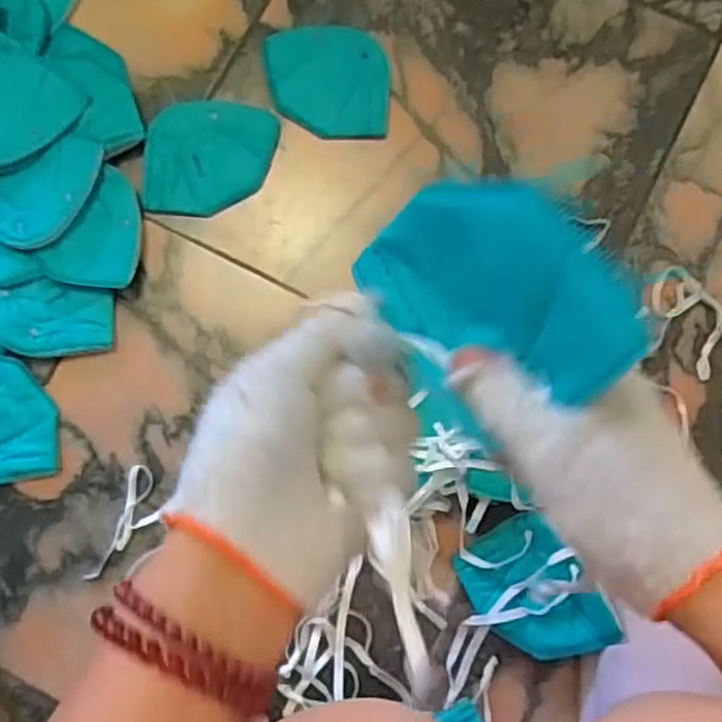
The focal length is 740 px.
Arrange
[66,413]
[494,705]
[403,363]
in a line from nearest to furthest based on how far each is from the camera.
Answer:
[403,363], [494,705], [66,413]

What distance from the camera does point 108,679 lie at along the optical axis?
0.811 feet

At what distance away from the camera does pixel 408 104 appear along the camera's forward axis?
2.272 ft

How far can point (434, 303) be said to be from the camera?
12.68 inches

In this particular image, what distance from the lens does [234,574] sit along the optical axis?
0.843ft

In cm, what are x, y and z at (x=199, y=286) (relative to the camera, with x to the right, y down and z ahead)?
(-14.6, -6.7, 67.3)

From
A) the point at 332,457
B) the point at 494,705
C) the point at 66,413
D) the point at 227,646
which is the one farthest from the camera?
the point at 66,413

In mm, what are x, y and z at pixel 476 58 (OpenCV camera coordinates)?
(109, -284, 700)

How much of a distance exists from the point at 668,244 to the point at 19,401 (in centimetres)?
59.2

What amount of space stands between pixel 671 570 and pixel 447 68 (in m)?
0.562

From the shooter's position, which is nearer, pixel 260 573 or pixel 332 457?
pixel 260 573

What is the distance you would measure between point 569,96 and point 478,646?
0.497 meters

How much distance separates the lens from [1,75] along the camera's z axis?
2.214 feet

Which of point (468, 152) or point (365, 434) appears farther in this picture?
point (468, 152)

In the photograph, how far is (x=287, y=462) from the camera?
0.884ft

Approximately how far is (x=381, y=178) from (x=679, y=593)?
1.663ft

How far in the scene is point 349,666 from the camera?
59.6 centimetres

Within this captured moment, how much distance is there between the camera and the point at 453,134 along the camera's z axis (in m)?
0.688

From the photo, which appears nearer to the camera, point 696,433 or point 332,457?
point 332,457

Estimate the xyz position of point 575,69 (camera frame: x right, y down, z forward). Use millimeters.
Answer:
(201, -272, 694)

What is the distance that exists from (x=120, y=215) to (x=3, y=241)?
0.102 m

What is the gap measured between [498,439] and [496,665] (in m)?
0.379

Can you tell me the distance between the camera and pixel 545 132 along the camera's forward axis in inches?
26.81
